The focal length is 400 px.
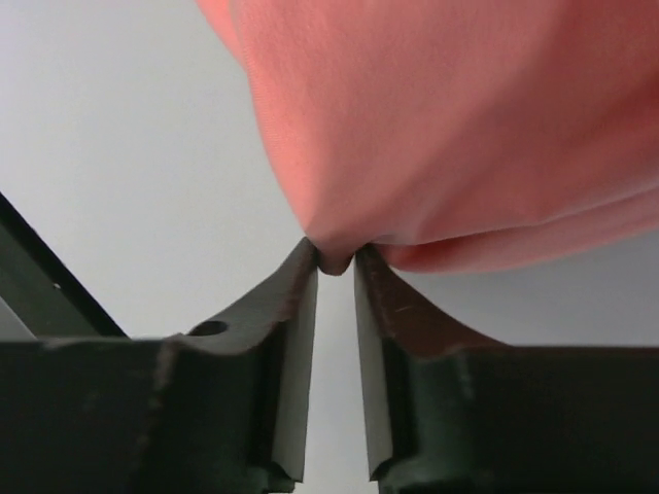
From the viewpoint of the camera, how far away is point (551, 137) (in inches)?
5.07

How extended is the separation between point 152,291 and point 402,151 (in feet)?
0.631

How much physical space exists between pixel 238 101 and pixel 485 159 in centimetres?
11.4

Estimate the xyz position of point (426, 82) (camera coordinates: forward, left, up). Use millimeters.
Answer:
(125, -31, 55)

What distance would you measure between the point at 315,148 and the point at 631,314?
0.119 metres

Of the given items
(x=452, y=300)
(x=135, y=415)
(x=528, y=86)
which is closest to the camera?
(x=135, y=415)

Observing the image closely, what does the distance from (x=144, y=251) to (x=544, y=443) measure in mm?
252

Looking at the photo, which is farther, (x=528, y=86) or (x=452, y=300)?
(x=452, y=300)

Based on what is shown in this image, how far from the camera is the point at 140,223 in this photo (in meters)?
0.242

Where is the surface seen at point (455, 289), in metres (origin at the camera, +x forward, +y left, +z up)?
(0.160, -0.051, -0.013)

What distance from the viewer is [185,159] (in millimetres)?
209

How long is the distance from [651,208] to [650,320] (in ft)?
0.120

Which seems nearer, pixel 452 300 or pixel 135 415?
pixel 135 415

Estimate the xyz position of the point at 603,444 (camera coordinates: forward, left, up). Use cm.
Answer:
(3.4, -2.4, -1.6)

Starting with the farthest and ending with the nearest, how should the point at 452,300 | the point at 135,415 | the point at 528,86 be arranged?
the point at 452,300
the point at 528,86
the point at 135,415

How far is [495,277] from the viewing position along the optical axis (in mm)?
152

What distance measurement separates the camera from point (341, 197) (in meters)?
0.133

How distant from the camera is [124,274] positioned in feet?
0.867

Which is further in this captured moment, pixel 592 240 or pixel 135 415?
pixel 592 240

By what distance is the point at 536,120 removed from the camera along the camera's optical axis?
0.127 metres

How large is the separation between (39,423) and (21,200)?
1.134ft

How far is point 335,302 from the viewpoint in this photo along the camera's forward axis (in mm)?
189

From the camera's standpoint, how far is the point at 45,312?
1.100ft
